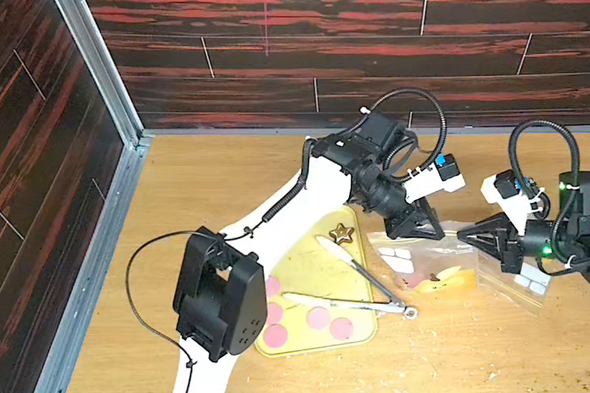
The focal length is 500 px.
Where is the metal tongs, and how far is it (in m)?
(390, 304), 0.911 m
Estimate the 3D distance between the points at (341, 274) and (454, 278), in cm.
22.2
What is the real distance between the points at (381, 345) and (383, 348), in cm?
0.5
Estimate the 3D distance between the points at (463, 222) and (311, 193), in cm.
29.9
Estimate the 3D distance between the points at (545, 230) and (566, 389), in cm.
31.2
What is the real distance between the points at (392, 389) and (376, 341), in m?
0.08
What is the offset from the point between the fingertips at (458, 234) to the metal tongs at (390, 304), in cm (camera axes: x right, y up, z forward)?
-10.4, -13.7, 9.4
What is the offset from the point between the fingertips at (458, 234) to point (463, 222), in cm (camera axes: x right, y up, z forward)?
0.3, 2.1, -2.1
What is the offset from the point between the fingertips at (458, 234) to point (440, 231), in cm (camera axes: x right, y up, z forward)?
-3.2, 0.6, -1.3
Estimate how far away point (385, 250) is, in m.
0.85
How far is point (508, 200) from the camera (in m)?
0.72
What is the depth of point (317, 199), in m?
0.61
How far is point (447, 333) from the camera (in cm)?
90.3
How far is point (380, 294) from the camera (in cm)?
93.9
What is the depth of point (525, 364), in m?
0.88
